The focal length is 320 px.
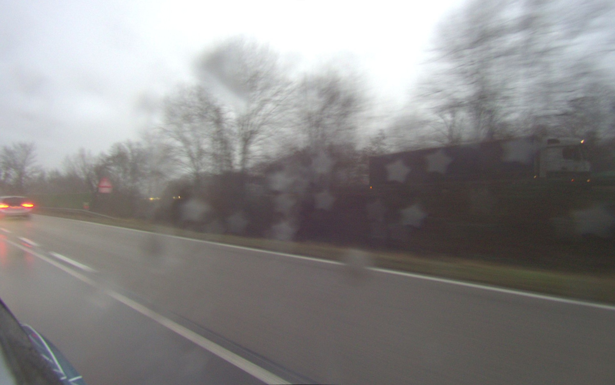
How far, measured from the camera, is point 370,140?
1176 cm

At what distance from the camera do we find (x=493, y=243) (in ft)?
29.3

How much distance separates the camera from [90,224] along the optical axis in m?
17.4

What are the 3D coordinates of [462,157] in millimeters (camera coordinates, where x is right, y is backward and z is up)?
(5412, -10851, 1131)

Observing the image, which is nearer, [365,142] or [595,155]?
[595,155]

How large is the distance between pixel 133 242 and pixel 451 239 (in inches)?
399

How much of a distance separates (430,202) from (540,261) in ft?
10.6

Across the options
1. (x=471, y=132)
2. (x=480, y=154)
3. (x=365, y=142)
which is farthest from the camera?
(x=365, y=142)

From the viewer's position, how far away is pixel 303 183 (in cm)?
1453

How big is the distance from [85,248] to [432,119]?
12610 millimetres

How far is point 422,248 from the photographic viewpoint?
10.2 meters

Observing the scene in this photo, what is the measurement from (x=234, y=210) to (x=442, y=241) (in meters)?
11.1

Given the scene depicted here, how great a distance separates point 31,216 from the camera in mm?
20237

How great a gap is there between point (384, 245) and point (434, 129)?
492 centimetres

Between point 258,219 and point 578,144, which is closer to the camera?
point 578,144

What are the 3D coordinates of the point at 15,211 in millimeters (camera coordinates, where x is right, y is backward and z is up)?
(-17673, -19665, -1223)

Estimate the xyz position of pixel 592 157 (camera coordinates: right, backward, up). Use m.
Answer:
(7.61, -8.38, 0.87)

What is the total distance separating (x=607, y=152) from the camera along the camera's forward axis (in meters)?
7.85

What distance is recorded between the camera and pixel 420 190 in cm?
1041

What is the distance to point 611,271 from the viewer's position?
674 cm

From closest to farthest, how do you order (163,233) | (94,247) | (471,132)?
(94,247) < (471,132) < (163,233)

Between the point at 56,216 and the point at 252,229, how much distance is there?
67.8 ft

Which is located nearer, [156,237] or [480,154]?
[480,154]
